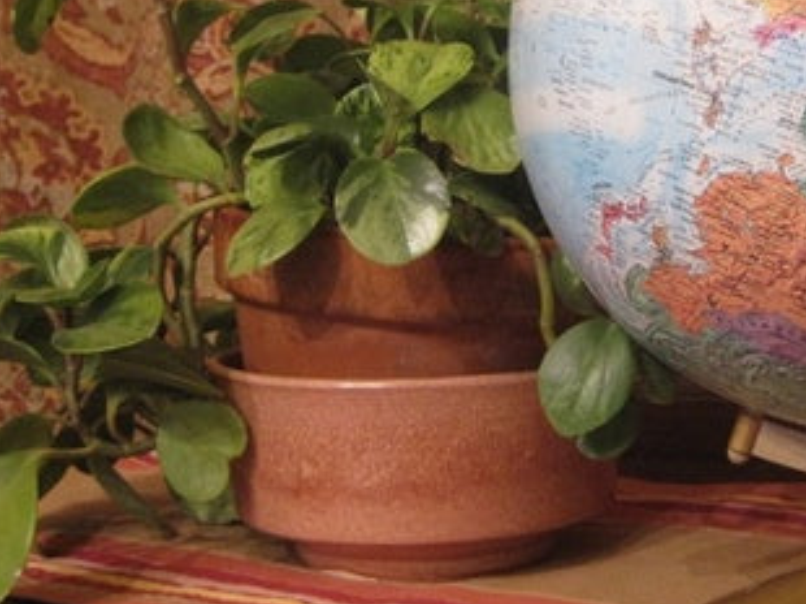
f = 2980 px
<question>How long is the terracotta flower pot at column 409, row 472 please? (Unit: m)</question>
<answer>I'd guess 0.163 m.</answer>
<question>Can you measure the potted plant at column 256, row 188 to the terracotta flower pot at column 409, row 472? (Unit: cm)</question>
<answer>Close to 14.2 cm.</answer>
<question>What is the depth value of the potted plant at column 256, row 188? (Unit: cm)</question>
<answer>Somewhere near 131.7 cm.</answer>
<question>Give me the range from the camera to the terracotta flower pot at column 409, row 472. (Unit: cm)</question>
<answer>The terracotta flower pot at column 409, row 472 sits about 131.7 cm away.</answer>
